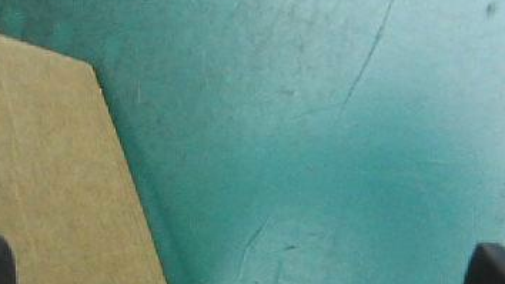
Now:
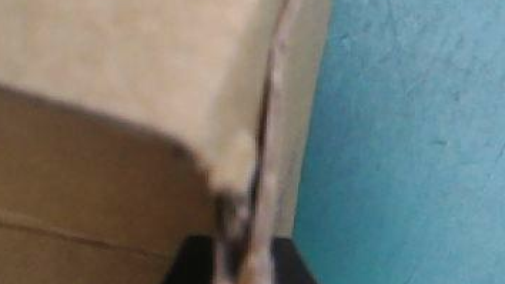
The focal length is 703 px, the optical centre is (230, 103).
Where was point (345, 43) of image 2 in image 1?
[195, 1]
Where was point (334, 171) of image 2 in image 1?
[189, 128]
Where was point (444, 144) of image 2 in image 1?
[292, 96]
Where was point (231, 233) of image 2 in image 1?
moved
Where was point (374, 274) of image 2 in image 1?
[230, 226]
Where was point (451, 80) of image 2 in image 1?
[296, 32]
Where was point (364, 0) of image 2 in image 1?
out of view
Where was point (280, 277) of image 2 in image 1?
on the gripper
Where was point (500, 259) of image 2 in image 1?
[349, 206]
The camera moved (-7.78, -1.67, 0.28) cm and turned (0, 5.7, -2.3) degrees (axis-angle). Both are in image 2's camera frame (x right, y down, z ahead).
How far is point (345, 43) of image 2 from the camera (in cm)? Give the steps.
In image 1: (195, 1)
Lens distortion: small
Without the rotation = (195, 1) rotated by (0, -5.7, 2.3) degrees = (129, -3)
Shift in x = 129 − 345 = -216 px
Pixels from centre = 129 − 230 = -101 px
Depth = (focal length × move right − pixels from centre × move ahead) ÷ shift = (703 × (-7.78) − (-101) × 0.28) ÷ (-216) = (-5469.34 − (-28.28)) ÷ (-216) = -5441.06 ÷ (-216) = 25.2 cm
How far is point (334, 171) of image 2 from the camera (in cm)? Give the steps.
In image 1: (189, 128)
Lens distortion: small
Without the rotation = (189, 128) rotated by (0, -5.7, 2.3) degrees = (117, 125)
Shift in x = 117 − 334 = -217 px
Pixels from centre = 117 − 230 = -113 px
Depth = (focal length × move right − pixels from centre × move ahead) ÷ shift = (703 × (-7.78) − (-113) × 0.28) ÷ (-217) = (-5469.34 − (-31.64)) ÷ (-217) = -5437.7 ÷ (-217) = 25.1 cm
